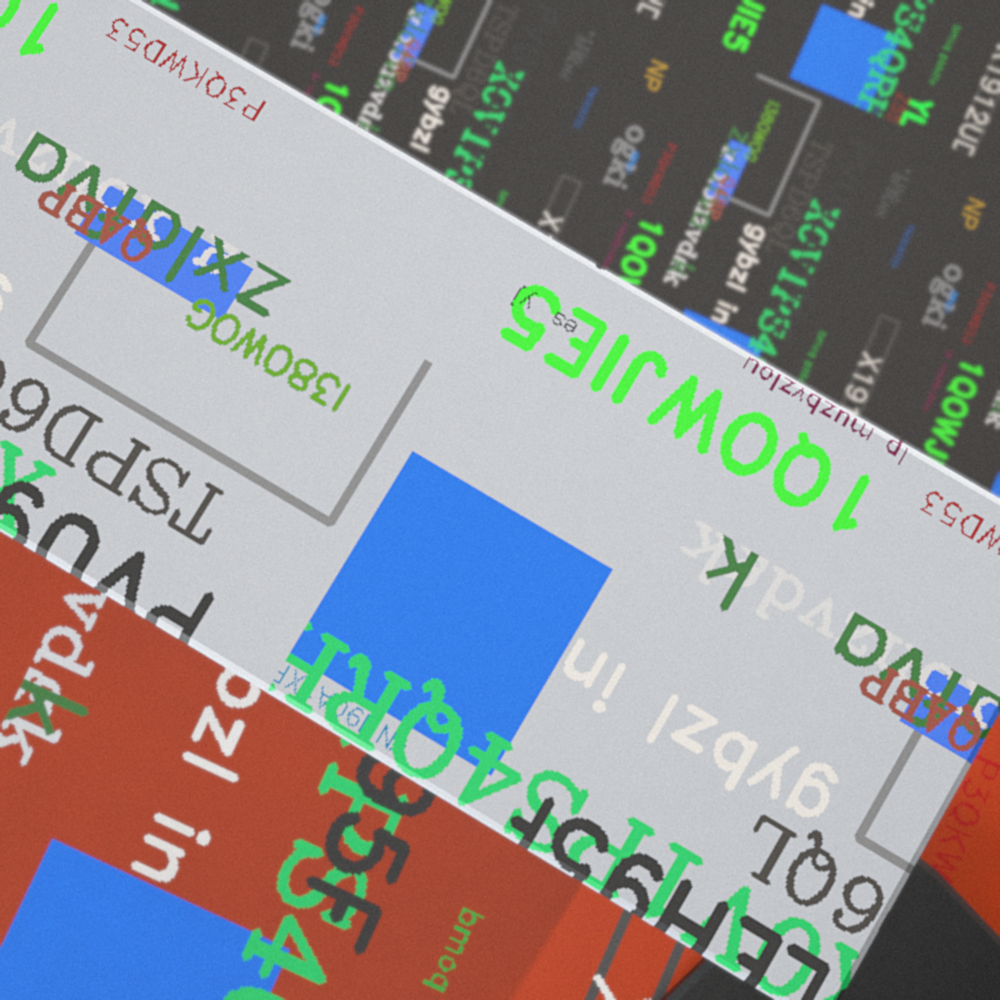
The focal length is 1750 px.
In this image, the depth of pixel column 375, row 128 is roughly 1.217 metres.
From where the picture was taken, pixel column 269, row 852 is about 0.477 metres away.
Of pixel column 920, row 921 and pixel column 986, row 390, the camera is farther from pixel column 986, row 390.
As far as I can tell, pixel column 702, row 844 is 0.176 metres from the camera.
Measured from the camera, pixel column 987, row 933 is 0.465 metres away.
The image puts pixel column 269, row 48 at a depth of 1.223 metres.
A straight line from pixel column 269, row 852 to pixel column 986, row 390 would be 0.837 metres long.
